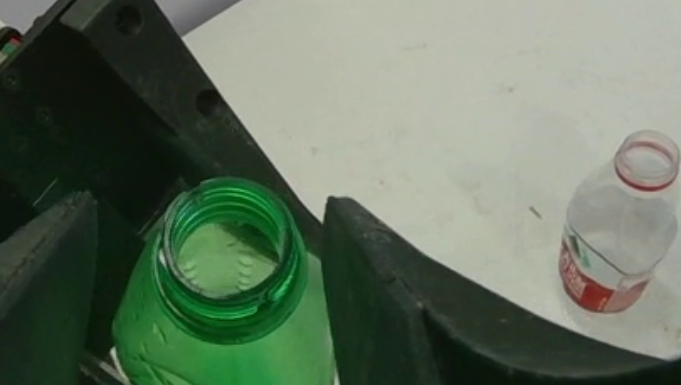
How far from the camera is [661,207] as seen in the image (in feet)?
1.459

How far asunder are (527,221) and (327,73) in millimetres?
238

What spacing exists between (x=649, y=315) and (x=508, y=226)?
11.3 cm

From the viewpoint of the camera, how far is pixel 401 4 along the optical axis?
75.1 centimetres

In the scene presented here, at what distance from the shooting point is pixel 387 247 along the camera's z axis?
11.1 cm

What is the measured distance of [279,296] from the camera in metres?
0.148

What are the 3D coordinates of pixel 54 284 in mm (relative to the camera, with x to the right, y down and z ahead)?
(-37, 12, 92)

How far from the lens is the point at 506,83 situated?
26.68 inches

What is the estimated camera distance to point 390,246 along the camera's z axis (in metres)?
0.112

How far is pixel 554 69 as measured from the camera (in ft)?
2.227

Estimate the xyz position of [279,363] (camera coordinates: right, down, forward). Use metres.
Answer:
(-0.013, 0.036, 0.160)

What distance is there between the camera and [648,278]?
499 mm

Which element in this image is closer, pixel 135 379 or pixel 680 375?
pixel 680 375

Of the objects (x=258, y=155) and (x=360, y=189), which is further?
(x=360, y=189)

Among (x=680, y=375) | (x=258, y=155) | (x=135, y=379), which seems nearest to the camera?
(x=680, y=375)

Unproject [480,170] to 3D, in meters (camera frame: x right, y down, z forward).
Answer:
(0.114, -0.020, 0.637)

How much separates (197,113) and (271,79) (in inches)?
20.52

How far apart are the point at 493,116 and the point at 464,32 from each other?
0.104 m

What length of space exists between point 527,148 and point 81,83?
503 millimetres

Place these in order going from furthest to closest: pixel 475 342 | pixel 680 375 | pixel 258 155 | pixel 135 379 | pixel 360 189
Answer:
pixel 360 189, pixel 258 155, pixel 135 379, pixel 475 342, pixel 680 375

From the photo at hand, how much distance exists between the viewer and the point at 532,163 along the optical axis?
24.90 inches

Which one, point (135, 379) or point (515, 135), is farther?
point (515, 135)

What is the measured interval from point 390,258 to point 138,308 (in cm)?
8.1
